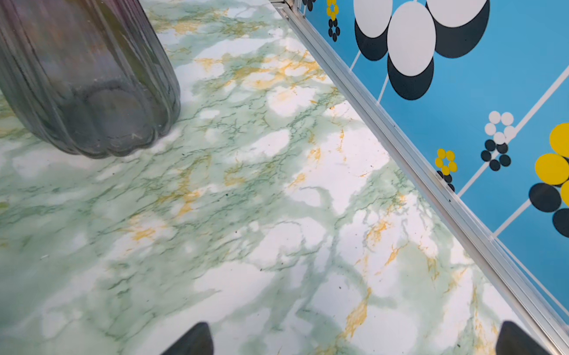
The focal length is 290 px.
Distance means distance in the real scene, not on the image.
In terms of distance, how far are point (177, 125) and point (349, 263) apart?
0.193 metres

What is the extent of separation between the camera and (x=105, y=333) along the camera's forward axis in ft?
0.650

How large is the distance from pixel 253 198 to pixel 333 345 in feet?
0.399

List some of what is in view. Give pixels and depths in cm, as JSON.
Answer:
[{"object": "mauve vase", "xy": [61, 52], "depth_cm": 21.0}]

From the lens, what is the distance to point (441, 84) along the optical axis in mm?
309

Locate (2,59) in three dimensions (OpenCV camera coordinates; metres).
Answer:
(-0.161, -0.065, 0.211)

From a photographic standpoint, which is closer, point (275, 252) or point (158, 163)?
point (275, 252)

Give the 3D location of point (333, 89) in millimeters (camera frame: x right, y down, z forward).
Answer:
(62, -100, 348)

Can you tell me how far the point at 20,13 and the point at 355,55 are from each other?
13.99 inches

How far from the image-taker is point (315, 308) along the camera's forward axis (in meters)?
0.208

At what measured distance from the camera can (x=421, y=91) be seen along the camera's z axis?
0.336m

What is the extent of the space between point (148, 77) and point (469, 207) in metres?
0.344

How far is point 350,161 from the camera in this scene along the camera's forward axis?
0.285m

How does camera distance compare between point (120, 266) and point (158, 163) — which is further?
point (158, 163)

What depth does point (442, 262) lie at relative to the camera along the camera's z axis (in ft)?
0.759

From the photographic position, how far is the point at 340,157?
28.8 centimetres

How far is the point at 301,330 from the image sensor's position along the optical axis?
0.655 ft

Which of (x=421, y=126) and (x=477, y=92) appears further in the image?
(x=421, y=126)
